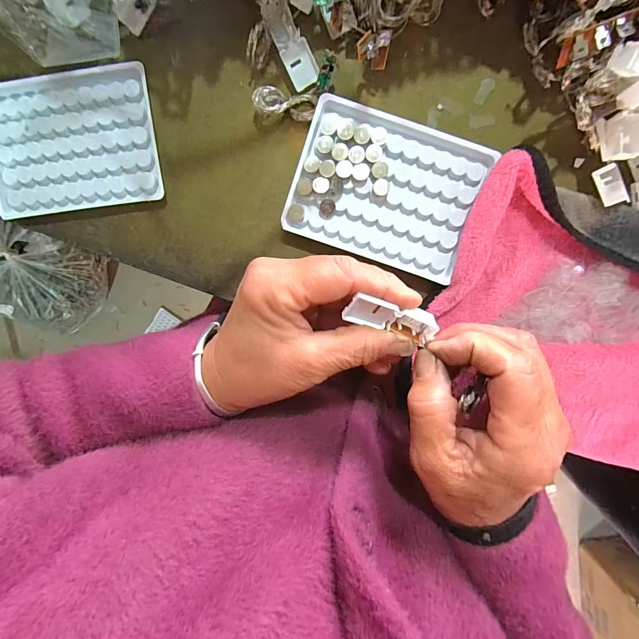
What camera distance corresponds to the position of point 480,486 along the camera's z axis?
0.607 feet

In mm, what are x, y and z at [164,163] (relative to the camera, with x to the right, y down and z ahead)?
(-115, -115, 253)

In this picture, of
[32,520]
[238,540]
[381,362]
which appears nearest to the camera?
[32,520]

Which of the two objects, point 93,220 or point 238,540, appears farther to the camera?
point 93,220

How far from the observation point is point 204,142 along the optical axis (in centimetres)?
25.2

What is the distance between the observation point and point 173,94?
248 millimetres

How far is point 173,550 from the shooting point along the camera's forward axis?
0.149 metres

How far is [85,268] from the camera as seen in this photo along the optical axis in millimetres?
867

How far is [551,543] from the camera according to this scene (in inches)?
8.54

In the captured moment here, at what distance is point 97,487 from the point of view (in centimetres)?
17.3

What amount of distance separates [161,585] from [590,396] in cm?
29.7

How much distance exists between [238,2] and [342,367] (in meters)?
0.250

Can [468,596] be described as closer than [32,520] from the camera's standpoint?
No

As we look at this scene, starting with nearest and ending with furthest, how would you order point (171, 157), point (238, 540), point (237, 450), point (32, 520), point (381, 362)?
point (32, 520) → point (238, 540) → point (237, 450) → point (381, 362) → point (171, 157)

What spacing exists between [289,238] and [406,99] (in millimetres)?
126

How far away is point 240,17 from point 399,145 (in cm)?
13.9

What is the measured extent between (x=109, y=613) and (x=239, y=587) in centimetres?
5.0

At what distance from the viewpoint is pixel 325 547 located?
7.28 inches

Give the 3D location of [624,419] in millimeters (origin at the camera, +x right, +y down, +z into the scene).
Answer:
(228, 75, 271)

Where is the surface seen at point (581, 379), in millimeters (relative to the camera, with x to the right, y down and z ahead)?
(190, 44, 263)

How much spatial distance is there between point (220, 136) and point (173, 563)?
259 millimetres

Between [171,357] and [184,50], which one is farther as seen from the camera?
[184,50]

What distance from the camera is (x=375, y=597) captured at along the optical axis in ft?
0.516
